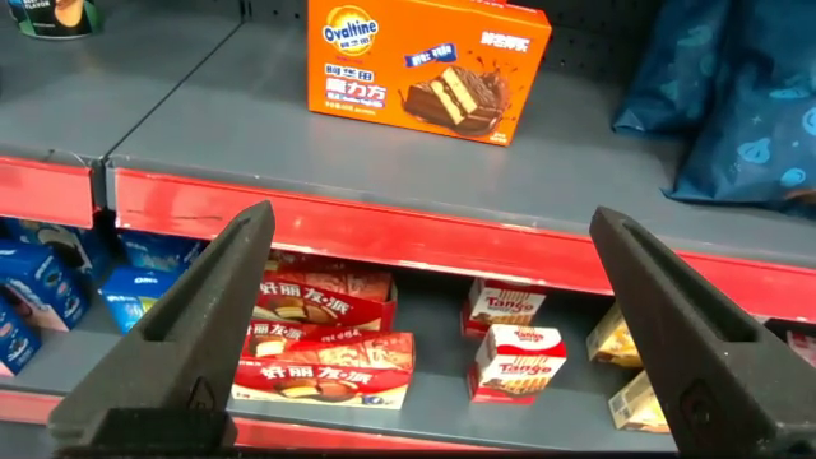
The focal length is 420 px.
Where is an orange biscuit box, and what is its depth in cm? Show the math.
Location: (423, 64)
Opposite edges: (309, 38), (533, 79)
Size in pixels = √((533 - 309)² + (79 - 38)²) = 228 px
Physical size ≈ 17.8 cm
Depth = focal length × physical size / size in pixels = 420 × 17.8 / 228 = 32.8 cm
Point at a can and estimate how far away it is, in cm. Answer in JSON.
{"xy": [46, 24], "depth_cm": 37.6}
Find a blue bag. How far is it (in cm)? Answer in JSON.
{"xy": [667, 102], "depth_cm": 40.4}
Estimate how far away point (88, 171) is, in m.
0.272
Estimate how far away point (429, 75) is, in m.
0.330
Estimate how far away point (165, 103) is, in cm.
32.8
